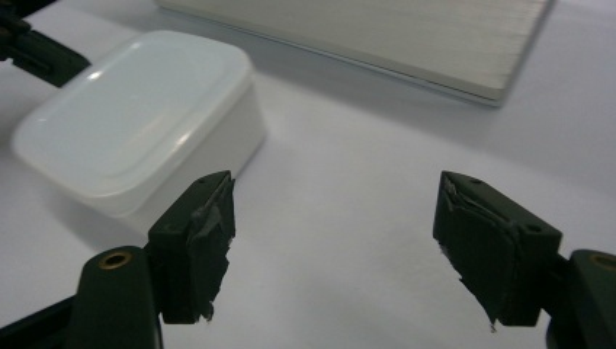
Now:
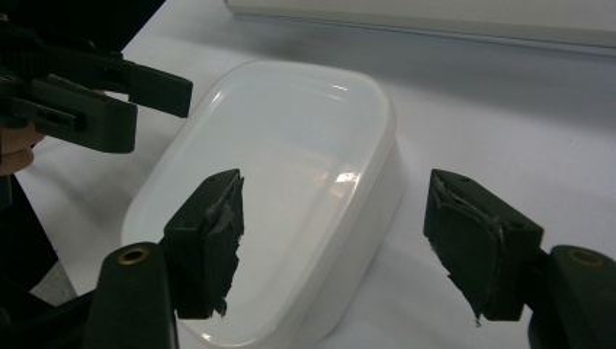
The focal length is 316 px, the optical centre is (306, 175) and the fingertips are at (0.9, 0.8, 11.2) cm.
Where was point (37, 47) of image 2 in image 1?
out of view
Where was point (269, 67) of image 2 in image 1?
[173, 35]
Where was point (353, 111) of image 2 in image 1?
[222, 68]
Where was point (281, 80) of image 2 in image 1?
[180, 44]
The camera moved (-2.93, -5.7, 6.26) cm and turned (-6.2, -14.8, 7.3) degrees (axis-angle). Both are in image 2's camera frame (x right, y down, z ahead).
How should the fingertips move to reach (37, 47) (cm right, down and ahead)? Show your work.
Same point in image 1: out of view, so can't triangulate
Estimated depth ≈ 17.8 cm
Right of the camera ≈ -15.3 cm
Down from the camera ≈ -7.3 cm
From the fingertips = (right, down, depth) - fingertips = (-15.3, -7.3, 17.8) - (0.9, 0.8, 11.2) = (-16.2, -8.1, 6.6) cm
Between the fingers? no
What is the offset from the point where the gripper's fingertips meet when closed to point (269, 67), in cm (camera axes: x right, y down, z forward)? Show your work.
Same point in image 1: (173, 35)
Lens distortion: small
With the camera's turn undone = (173, 35) rotated by (6.2, 14.8, -7.3) degrees = (239, 18)
Parallax in y = 18 - 67 = -49 px
Pixels from centre = 18 - 175 = -157 px
Depth = (focal length · move down - pixels from centre · move ahead) / parallax = (316 · (-5.7) - (-157) · 6.26) / (-49) = (-1801.2 - (-982.82)) / (-49) = -818.38 / (-49) = 16.7 cm
Right of the camera = (x - centre x) · depth / focal length = (269 - 306) · 16.7 / 316 = -2.0 cm
Down from the camera = (y - centre y) · depth / focal length = (67 - 175) · 16.7 / 316 = -5.7 cm
From the fingertips = (right, down, depth) - fingertips = (-2.0, -5.7, 16.7) - (0.9, 0.8, 11.2) = (-2.9, -6.5, 5.5) cm
Between the fingers? no
